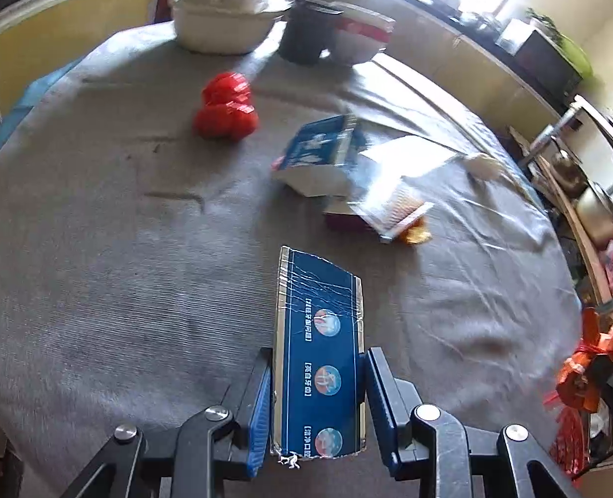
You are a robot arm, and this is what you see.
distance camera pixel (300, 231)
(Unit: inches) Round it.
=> 9 inches
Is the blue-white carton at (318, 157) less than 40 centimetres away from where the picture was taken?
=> Yes
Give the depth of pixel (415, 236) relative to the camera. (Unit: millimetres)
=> 260 millimetres
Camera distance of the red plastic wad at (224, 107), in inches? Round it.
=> 10 inches
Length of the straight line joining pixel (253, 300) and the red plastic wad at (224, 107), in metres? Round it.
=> 0.17 metres
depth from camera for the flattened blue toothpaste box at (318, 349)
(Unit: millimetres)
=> 112 millimetres
